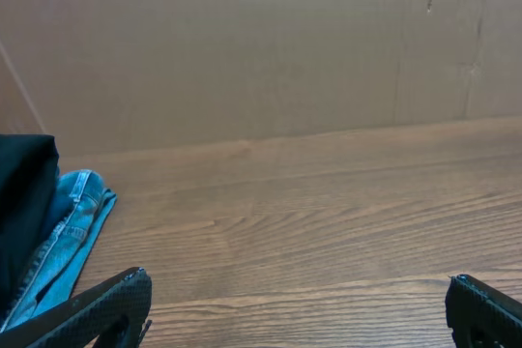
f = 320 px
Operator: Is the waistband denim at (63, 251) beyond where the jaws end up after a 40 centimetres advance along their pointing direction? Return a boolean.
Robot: false
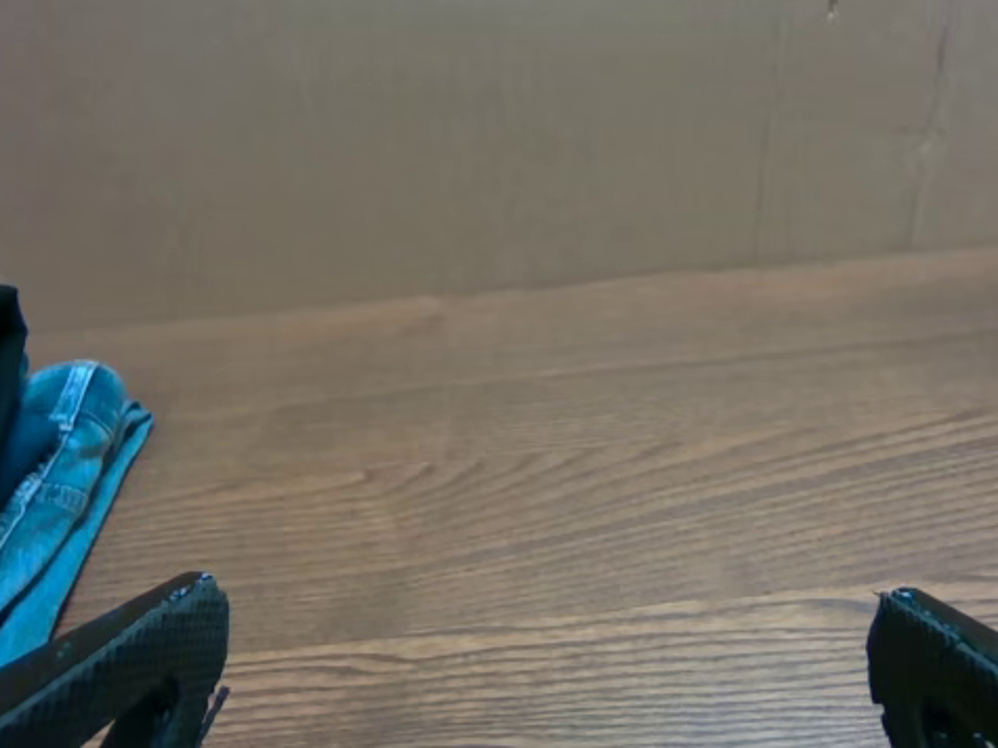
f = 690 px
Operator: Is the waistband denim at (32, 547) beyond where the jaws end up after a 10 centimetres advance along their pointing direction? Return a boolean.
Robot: true
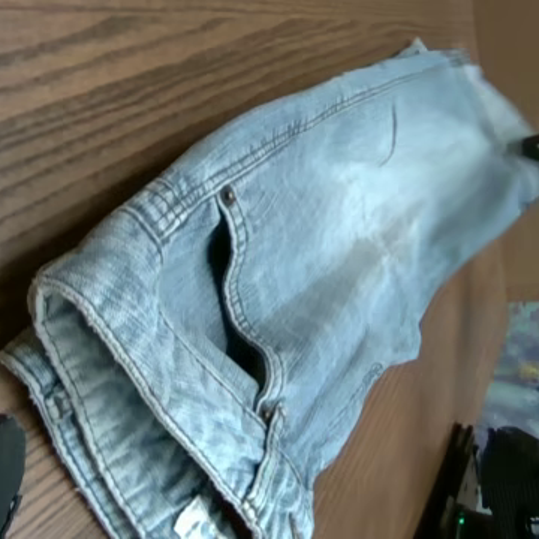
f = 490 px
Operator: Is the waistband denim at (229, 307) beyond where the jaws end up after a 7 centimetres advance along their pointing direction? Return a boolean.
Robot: true
